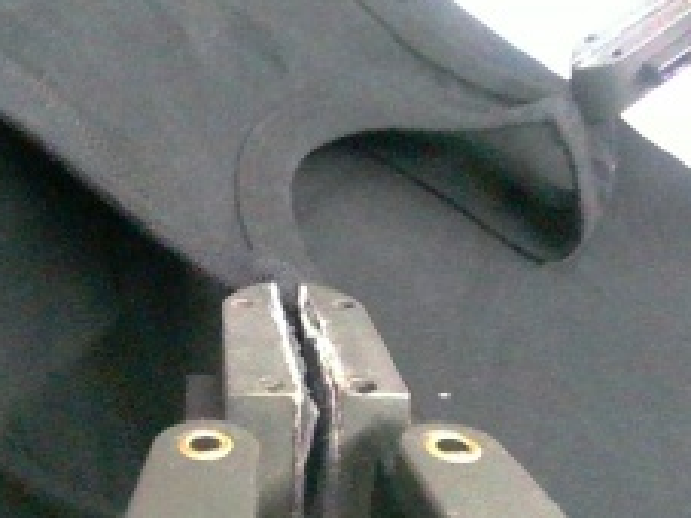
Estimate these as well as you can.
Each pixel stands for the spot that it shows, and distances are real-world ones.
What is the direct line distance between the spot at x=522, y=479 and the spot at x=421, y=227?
17.4 cm
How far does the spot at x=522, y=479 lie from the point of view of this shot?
6.9 cm
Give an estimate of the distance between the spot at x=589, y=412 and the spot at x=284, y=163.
12.3 cm
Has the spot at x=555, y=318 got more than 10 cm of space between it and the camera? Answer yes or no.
yes
